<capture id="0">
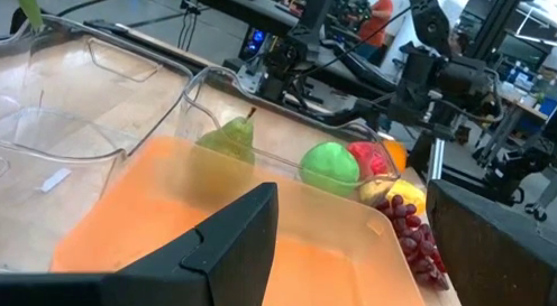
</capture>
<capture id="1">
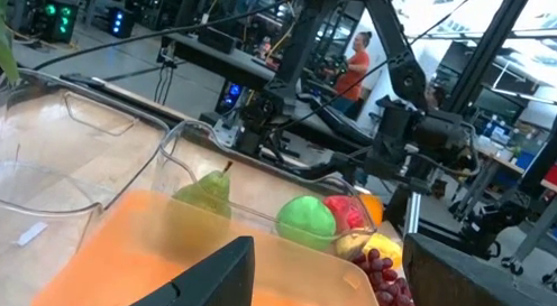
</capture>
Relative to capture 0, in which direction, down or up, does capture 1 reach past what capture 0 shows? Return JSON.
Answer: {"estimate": "up"}
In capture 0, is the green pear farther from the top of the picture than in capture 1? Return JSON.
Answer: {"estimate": "no"}
